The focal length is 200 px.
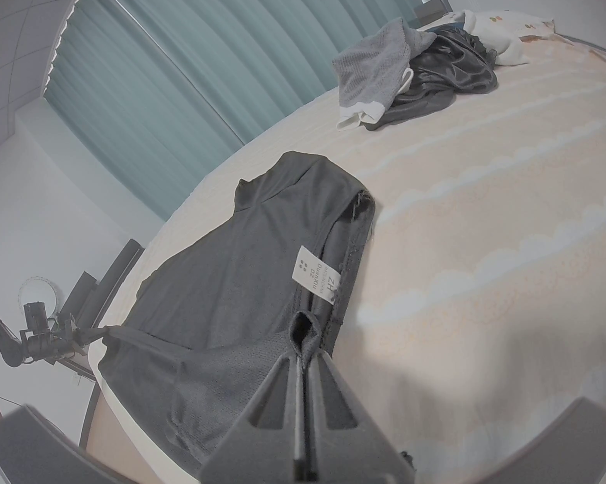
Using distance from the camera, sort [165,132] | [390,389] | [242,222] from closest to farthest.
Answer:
[390,389]
[242,222]
[165,132]

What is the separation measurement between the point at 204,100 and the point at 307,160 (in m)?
1.655

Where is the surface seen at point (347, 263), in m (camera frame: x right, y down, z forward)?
(0.030, 0.015, 0.135)

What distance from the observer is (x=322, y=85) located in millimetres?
1211

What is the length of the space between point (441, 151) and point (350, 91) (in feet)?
0.860

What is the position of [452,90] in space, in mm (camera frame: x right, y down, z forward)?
(219, -223, 209)

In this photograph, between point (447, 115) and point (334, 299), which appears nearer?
point (334, 299)

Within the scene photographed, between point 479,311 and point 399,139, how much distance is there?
0.710 ft

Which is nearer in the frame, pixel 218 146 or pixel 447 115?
pixel 447 115

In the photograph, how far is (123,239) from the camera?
182.1 cm

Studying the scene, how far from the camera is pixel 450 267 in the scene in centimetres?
9.8

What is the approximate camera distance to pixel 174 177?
1.859m

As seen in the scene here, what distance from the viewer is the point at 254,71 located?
3.848 feet

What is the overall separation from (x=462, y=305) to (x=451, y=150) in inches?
5.92

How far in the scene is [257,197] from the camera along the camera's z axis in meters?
0.332

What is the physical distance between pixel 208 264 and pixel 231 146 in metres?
1.652

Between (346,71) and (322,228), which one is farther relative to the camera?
(346,71)

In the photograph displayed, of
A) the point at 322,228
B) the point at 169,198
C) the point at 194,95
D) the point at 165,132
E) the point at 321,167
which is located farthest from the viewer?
the point at 169,198

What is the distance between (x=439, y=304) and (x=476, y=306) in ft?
0.062

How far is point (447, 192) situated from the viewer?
0.426 feet

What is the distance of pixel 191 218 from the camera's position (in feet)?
2.113

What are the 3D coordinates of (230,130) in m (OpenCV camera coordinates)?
(-0.597, -0.936, 1.496)

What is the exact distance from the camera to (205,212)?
0.548 meters
